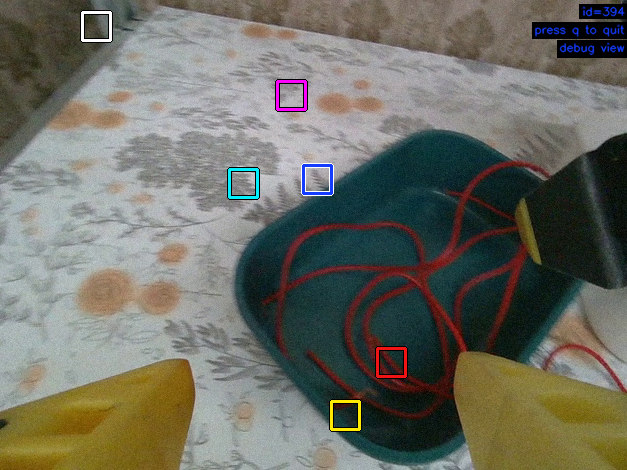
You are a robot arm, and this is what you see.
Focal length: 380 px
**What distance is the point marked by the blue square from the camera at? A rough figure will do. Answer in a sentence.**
The point marked by the blue square appears at a camera distance of 37 centimeters.

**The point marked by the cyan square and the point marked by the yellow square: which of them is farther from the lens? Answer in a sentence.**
In terms of distance to the camera, between the point marked by the cyan square and the point marked by the yellow square the larger belongs to the point marked by the cyan square.

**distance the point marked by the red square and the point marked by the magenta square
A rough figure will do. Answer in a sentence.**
The estimated distance from the point marked by the magenta square to the point marked by the red square is 32 centimeters.

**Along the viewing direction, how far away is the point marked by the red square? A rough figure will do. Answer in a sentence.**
Relative to the camera, the point marked by the red square sits at a depth of 26 centimeters.

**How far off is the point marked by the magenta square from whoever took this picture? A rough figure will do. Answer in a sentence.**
From the viewpoint of this photo, the point marked by the magenta square is 44 centimeters away.

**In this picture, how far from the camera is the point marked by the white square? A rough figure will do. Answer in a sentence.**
In this image, the depth of the point marked by the white square is roughly 54 centimeters.

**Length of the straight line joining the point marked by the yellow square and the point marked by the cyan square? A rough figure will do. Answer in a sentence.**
The 3D distance between the point marked by the yellow square and the point marked by the cyan square comes to 22 centimeters.

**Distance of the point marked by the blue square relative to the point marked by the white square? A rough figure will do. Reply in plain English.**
Straight-line distance, the point marked by the white square to the point marked by the blue square: 43 centimeters.

